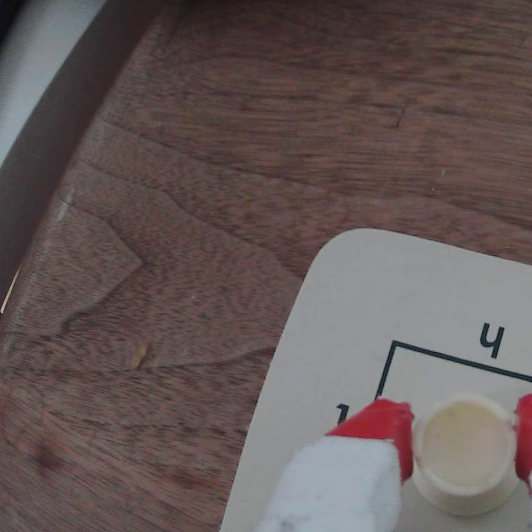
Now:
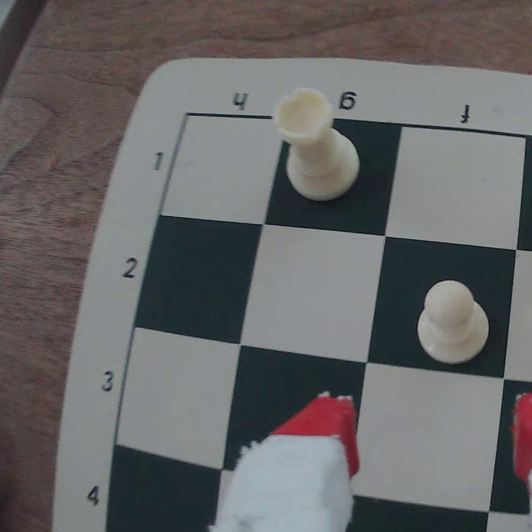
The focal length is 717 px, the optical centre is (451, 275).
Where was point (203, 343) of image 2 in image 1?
out of view
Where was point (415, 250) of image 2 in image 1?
out of view
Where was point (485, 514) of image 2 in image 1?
out of view
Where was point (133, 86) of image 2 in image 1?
[290, 256]
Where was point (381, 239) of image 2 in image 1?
out of view
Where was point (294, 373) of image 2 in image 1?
out of view
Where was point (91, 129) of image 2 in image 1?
[212, 317]
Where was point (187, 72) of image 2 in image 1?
[391, 258]
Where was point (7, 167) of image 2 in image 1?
[62, 332]
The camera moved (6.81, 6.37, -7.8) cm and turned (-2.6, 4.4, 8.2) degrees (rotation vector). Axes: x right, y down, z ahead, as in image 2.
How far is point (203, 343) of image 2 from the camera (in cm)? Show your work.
Same point in image 1: out of view, so can't triangulate
Estimated depth ≈ 19.6 cm
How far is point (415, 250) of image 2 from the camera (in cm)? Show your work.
Same point in image 1: out of view, so can't triangulate
Estimated depth ≈ 20.3 cm
